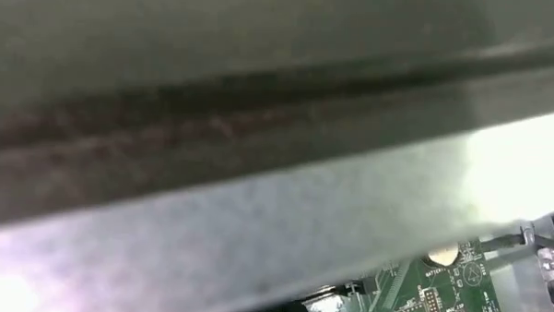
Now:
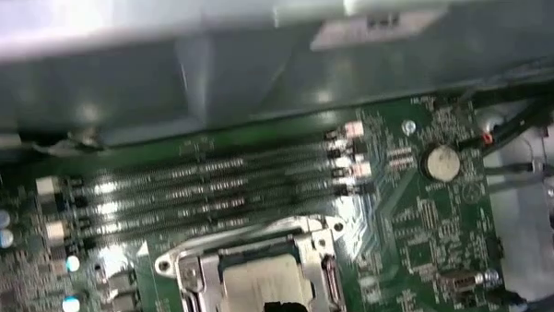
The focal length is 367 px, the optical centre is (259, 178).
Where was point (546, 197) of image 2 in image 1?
[541, 269]
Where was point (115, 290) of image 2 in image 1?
out of view
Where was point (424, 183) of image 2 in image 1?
[424, 269]
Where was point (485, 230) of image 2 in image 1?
out of view
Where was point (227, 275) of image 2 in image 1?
out of view
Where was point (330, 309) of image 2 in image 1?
out of view
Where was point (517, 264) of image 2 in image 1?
out of view
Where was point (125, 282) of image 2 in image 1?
out of view
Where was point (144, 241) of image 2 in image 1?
out of view
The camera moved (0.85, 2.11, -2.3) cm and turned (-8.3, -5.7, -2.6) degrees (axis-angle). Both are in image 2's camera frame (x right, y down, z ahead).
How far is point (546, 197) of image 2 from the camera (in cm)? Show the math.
Match in image 1: (541, 269)
Lens distortion: small
With the camera's turn undone = (541, 269) rotated by (8.3, 5.7, 2.6) degrees = (591, 234)
Disparity in x = 591 - 546 = 45 px
Pixels from centre = 591 - 259 = 332 px
Depth = (focal length × move right - pixels from centre × move ahead) / disparity = (367 × 0.85 - 332 × (-2.3)) / 45 = (311.95 - (-763.6)) / 45 = 1075.55 / 45 = 23.9 cm
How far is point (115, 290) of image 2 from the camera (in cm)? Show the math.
Match in image 1: out of view, so can't triangulate
Estimated depth ≈ 17.6 cm
